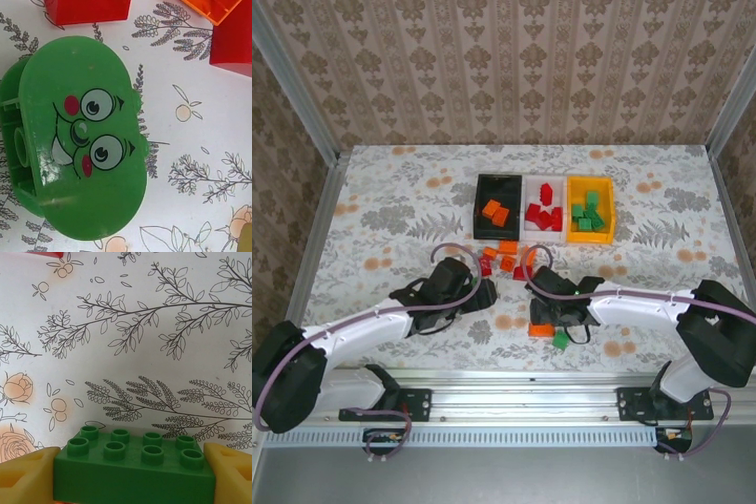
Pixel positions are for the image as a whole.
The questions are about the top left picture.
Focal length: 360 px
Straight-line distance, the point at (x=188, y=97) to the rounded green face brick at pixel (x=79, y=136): 7.9 centimetres.
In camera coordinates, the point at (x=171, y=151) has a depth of 16.9 centimetres.
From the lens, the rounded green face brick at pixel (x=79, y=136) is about 11.0 centimetres away.
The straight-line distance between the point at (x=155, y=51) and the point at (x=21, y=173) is 8.1 centimetres.
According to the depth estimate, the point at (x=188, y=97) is 17.4 centimetres from the camera.
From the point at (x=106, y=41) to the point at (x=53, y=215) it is 7.8 centimetres.
